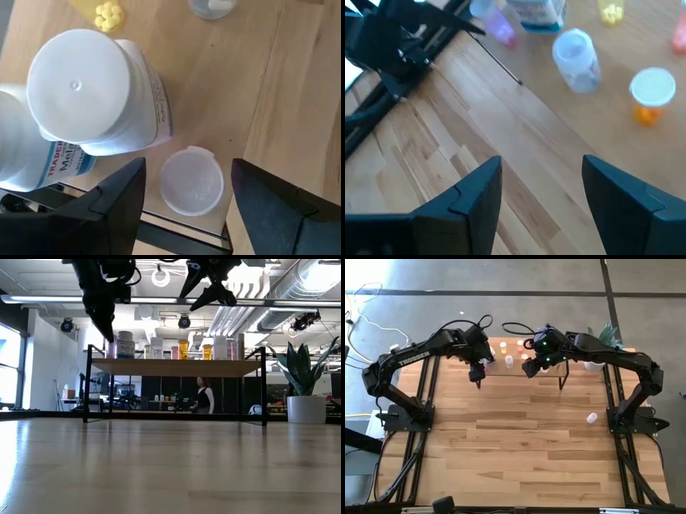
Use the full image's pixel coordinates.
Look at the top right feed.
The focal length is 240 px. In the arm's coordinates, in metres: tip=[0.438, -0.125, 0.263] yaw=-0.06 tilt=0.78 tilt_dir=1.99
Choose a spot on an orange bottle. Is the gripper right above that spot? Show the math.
Orange bottle: at (650, 94)
Where the gripper would land: (607, 189)
Offset right in the picture ≈ 0.053 m
Offset up in the picture ≈ 0.050 m
Picture right, in the arm's axes = (cos(yaw), sin(yaw)) = (cos(-0.06), sin(-0.06)) = (0.998, -0.060)
Picture up, in the arm's axes = (-sin(yaw), cos(yaw)) = (0.060, 0.998)
Move = offset right · picture right + offset up · picture up = 0.053 · (0.998, -0.060) + 0.050 · (0.060, 0.998) = (0.056, 0.047) m
Target = tip + move = (0.438, -0.125) + (0.056, 0.047) = (0.494, -0.078) m
Distance to move = √(0.056² + 0.047²) = 0.073 m
Lined up (within 0.02 m)? 0.073 ≥ 0.02, so no
